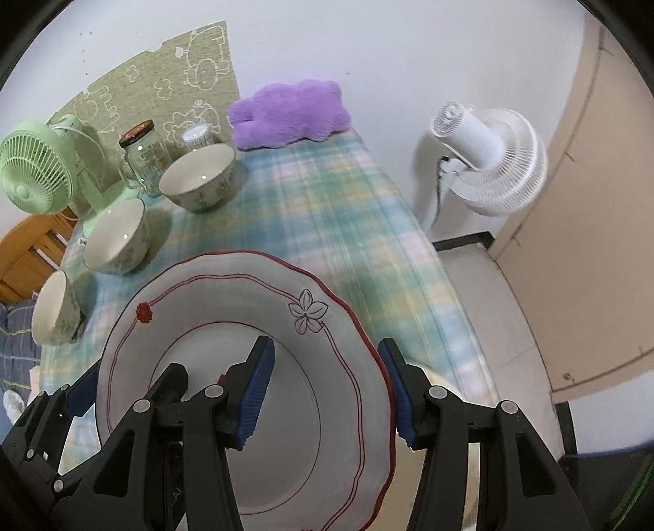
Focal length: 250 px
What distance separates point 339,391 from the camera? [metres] Roughly 0.097 meters.
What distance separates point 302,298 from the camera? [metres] Roughly 0.111 meters.
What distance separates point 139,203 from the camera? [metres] Roughly 0.278 meters.
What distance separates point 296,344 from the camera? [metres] Roughly 0.114 meters.
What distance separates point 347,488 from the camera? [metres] Roughly 0.073 meters.
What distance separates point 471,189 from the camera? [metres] Roughly 0.484 meters.
